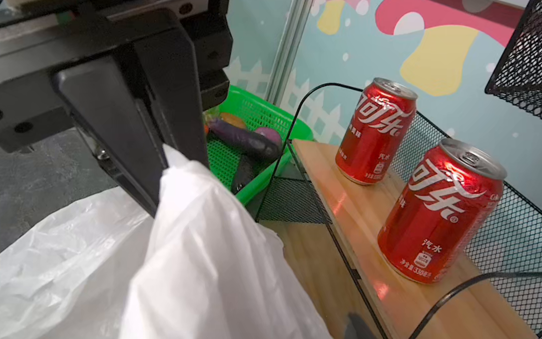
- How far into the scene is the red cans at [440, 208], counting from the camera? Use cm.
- 27.6 cm
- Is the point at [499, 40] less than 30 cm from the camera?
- no
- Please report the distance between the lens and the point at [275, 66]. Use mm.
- 835 mm
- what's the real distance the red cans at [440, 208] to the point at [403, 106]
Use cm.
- 13.8 cm
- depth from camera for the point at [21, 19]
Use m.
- 0.104 m
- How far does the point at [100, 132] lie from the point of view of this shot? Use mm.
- 105 mm
